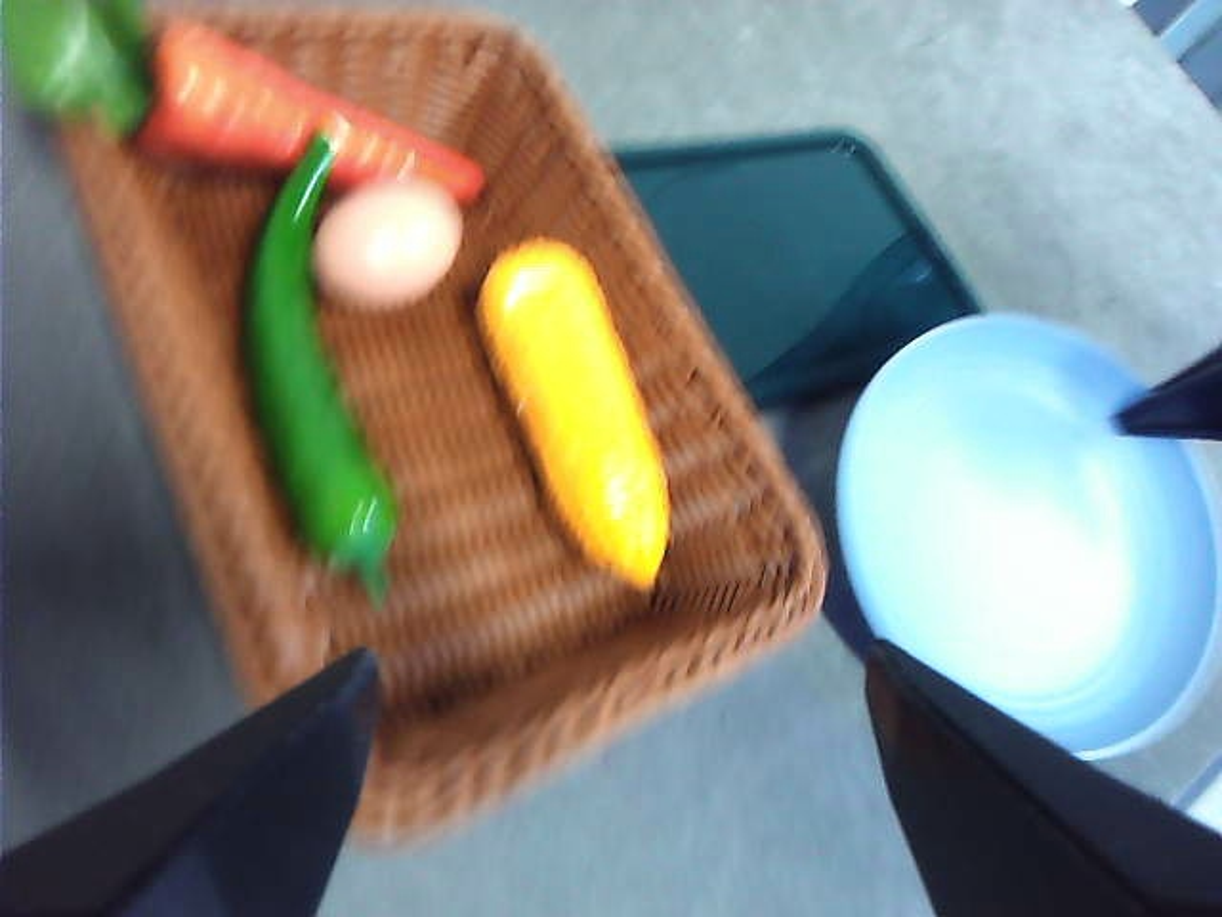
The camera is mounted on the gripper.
Question: Tell me the actual length of the corn. Answer in mm. Roughly is fine.
Answer: Looks like 142 millimetres.

Question: Which of the corn and the flat black tray is at the greater distance from the camera?
Answer: The flat black tray.

Question: How far away from the viewer does the green pepper sit in mm? Roughly is fine.
Answer: 290 millimetres, roughly.

Question: The green pepper at x=308, y=402 and the brown wicker basket at x=478, y=669: distance in mm? Roughly is fine.
Answer: They're about 108 millimetres apart.

